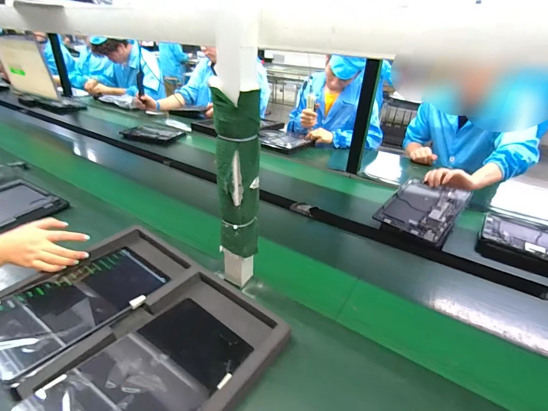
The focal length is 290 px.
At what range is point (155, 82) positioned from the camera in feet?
6.592

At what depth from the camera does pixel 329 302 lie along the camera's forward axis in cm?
57.6

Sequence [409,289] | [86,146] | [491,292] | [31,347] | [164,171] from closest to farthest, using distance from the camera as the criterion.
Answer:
1. [31,347]
2. [491,292]
3. [409,289]
4. [164,171]
5. [86,146]

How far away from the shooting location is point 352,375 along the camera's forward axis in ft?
1.454

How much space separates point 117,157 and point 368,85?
4.311 feet

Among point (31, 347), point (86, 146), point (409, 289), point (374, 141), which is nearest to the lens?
point (31, 347)

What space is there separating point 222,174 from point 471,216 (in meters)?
0.743

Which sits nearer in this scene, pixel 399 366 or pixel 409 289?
pixel 399 366

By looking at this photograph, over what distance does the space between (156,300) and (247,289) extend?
16.3 centimetres

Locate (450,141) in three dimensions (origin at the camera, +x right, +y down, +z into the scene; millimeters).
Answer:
(737, -268, 1229)

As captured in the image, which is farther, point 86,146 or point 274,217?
point 86,146

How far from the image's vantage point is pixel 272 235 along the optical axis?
1.158 meters

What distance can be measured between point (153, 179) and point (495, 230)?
1.527 m

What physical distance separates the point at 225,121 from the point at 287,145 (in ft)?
2.854

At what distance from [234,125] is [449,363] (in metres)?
0.499

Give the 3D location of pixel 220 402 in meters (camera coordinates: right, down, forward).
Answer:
(-0.068, 0.248, 0.370)

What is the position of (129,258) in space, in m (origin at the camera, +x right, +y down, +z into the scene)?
(-0.291, 0.106, 0.593)

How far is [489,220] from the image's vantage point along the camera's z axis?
803 mm

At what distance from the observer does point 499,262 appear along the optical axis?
2.281 ft

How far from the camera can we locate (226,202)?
469 mm

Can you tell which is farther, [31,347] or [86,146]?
[86,146]

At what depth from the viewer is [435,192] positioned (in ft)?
2.767

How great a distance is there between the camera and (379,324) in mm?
548
